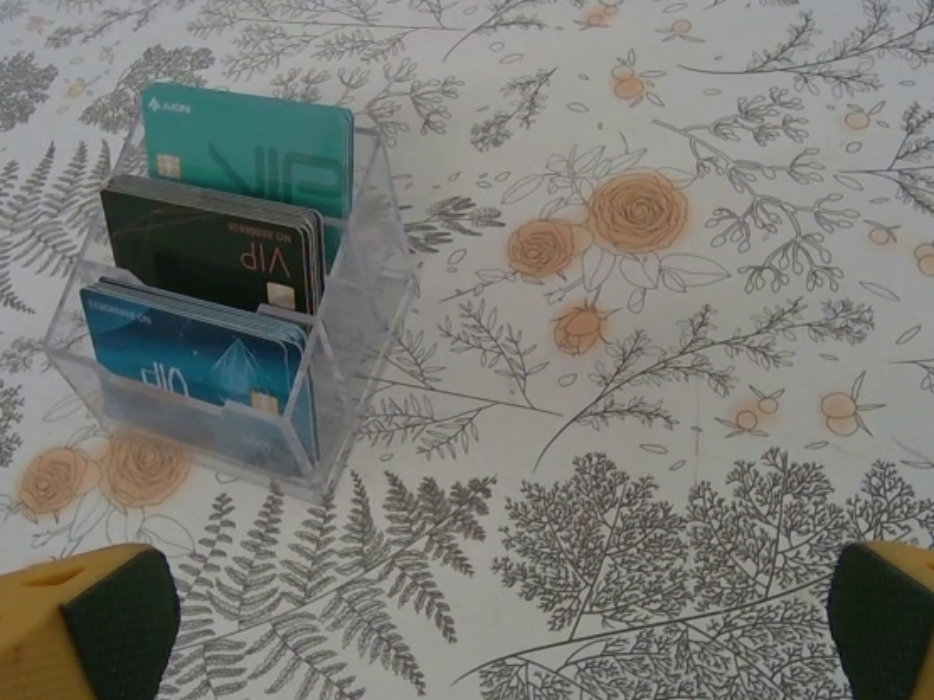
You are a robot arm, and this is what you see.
Q1. Question for the scene: gripper goes 20 centimeters ahead in its facing direction — is the card holder at (256, 445) still beyond it? True or false?
A1. false

Q2. Question for the scene: gripper goes 7 centimeters ahead in its facing direction — is the teal credit card at (280, 150) still beyond it? True or false?
A2. true

Q3. What lateral offset do the fingertips have to make up to be aligned with the teal credit card at (280, 150)? (in centimetres)
A3. For the teal credit card at (280, 150): 8 centimeters to the left.

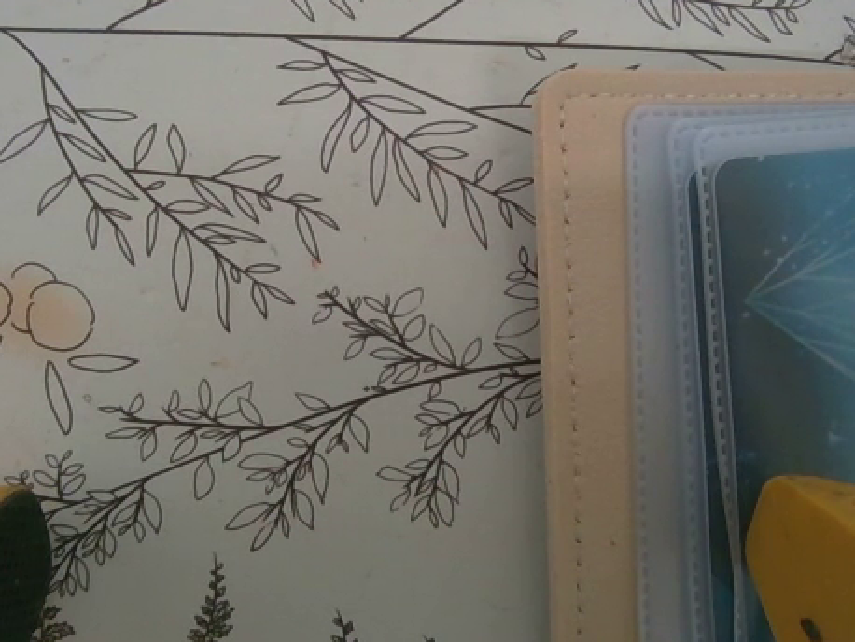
Q4. Question for the scene: gripper goes 4 centimeters ahead in its facing direction — is the bluish card at (850, 249) still beyond it? True or false?
A4. false

Q5. What lateral offset do the fingertips have to make up to be aligned with the bluish card at (850, 249)? (in centimetres)
A5. For the bluish card at (850, 249): 6 centimeters to the right.

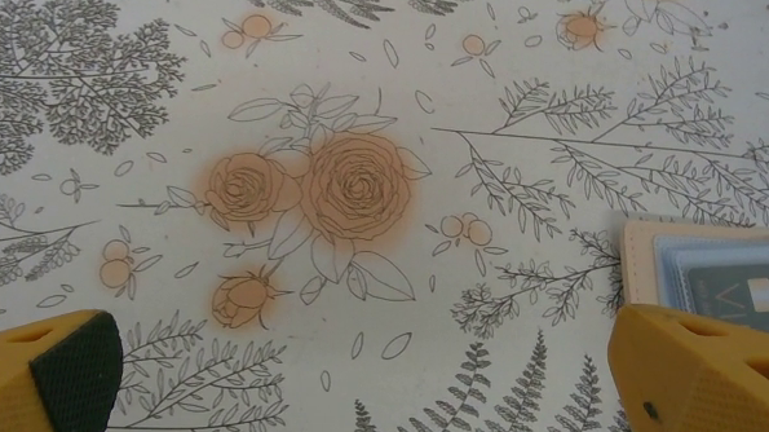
Q6. Question for the scene: gripper goes 10 centimeters ahead in its facing direction — is the dark card at (733, 292) still beyond it? True or false?
A6. false

Q7. What lateral offset do the fingertips have to make up to be aligned with the dark card at (733, 292)? (in centimetres)
A7. For the dark card at (733, 292): 13 centimeters to the right.

